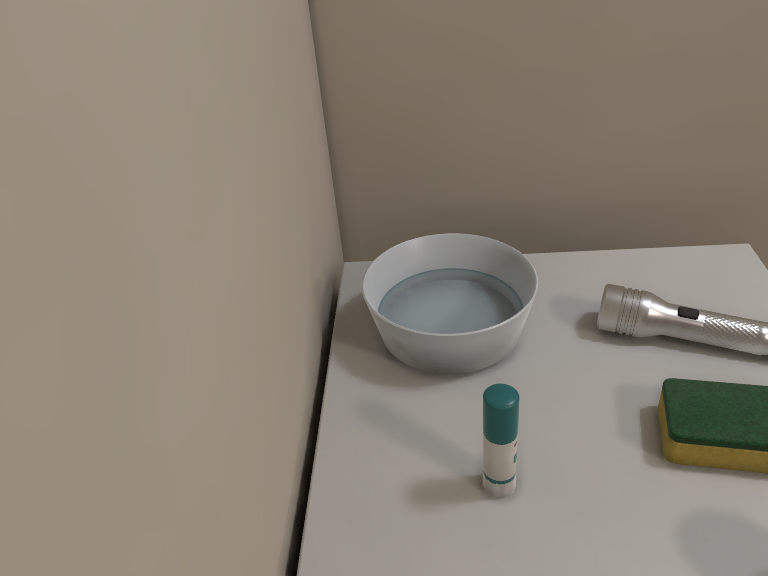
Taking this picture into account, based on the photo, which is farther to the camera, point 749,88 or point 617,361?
point 749,88

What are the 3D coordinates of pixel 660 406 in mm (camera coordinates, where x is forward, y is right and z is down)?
(580, 225, 97)

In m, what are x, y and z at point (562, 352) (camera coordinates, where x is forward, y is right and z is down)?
(0.661, 0.166, 0.060)

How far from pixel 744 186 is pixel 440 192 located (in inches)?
13.91

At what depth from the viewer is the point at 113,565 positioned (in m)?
0.255

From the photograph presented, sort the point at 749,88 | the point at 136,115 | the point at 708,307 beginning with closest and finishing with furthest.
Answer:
the point at 136,115 → the point at 708,307 → the point at 749,88

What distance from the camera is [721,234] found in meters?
0.868

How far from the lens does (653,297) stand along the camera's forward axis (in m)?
0.650

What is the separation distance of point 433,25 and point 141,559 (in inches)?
24.01

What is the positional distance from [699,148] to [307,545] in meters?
0.609

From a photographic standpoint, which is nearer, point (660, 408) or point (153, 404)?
point (153, 404)

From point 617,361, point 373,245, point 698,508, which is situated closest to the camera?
point 698,508

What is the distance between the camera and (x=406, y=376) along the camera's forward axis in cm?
65.2

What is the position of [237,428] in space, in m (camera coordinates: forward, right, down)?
(0.415, -0.085, 0.082)

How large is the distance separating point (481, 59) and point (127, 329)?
0.580m

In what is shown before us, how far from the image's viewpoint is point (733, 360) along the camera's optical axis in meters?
0.634

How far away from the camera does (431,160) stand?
82.4 centimetres

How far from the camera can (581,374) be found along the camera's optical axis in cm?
63.5

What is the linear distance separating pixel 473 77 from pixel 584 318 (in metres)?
0.283

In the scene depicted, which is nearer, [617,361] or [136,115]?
[136,115]

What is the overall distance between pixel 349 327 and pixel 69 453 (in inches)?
19.38

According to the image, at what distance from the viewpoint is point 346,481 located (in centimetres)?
56.0

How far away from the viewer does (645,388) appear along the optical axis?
0.615 meters
